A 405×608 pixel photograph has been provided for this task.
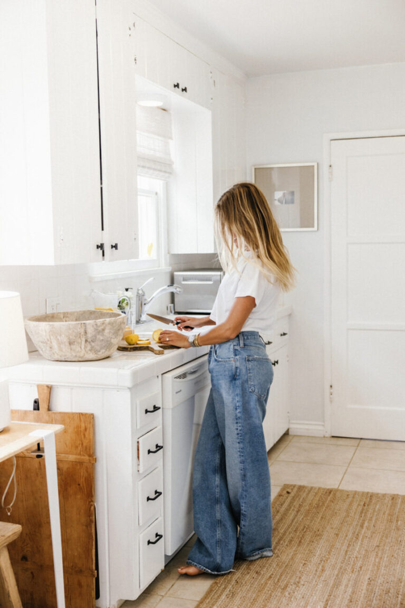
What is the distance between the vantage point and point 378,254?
4352 millimetres

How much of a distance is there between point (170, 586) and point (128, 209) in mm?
1597

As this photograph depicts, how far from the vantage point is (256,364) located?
2.62m

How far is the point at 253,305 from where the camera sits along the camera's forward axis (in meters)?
2.58

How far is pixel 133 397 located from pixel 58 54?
4.17 feet

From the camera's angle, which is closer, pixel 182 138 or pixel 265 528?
pixel 265 528

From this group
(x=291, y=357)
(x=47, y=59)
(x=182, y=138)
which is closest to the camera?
(x=47, y=59)

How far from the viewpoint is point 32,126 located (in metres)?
2.33

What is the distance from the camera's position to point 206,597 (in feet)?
8.20

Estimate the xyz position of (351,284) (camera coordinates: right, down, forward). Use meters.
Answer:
(1.02, -0.13, 4.43)

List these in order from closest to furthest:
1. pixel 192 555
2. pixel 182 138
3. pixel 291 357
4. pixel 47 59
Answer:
pixel 47 59 < pixel 192 555 < pixel 182 138 < pixel 291 357

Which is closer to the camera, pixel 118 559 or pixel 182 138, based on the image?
pixel 118 559

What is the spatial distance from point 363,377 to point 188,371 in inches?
83.1

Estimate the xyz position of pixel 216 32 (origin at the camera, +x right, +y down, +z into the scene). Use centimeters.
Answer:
(8, -146, 346)

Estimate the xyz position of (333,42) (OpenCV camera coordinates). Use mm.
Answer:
(760, -1516, 3744)

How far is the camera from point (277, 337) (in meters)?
4.12

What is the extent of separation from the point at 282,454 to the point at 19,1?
9.94 feet

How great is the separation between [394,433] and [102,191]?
2830mm

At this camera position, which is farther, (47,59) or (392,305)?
(392,305)

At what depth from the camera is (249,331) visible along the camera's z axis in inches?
104

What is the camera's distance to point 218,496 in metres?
2.70

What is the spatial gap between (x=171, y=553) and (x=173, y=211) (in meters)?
2.09

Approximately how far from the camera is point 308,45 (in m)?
3.80
